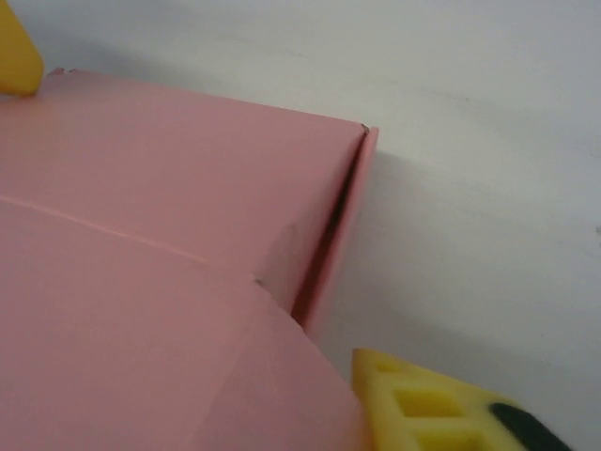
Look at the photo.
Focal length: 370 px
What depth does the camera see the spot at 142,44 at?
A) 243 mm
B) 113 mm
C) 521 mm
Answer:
A
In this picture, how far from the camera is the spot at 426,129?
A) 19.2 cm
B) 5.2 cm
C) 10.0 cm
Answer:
A
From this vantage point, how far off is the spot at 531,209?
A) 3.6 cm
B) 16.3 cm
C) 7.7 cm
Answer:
B
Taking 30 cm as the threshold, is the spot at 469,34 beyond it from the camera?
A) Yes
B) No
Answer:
B
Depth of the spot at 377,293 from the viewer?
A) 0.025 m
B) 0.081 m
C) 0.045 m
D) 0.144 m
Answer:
D
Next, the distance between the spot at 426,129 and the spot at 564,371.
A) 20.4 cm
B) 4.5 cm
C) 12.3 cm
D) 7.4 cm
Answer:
C
